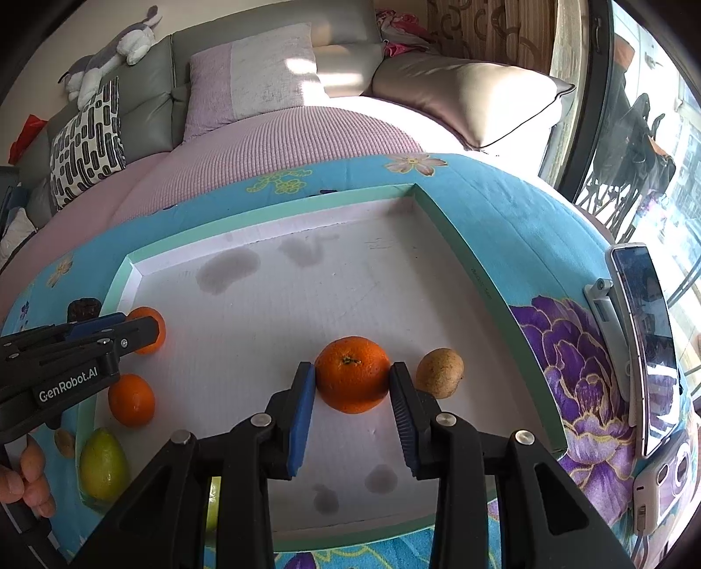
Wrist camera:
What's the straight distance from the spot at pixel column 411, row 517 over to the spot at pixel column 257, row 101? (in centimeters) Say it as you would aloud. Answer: Seventy-nine centimetres.
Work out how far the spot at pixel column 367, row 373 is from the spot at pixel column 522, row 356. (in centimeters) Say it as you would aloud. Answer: Nine centimetres.
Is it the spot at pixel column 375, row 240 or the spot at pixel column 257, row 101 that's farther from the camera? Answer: The spot at pixel column 257, row 101.
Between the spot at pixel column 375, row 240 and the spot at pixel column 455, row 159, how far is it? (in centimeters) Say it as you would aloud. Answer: Twenty-two centimetres.
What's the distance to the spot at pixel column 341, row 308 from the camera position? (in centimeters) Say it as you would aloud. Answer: Eighteen centimetres.
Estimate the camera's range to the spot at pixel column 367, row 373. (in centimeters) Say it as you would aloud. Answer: Twelve centimetres.
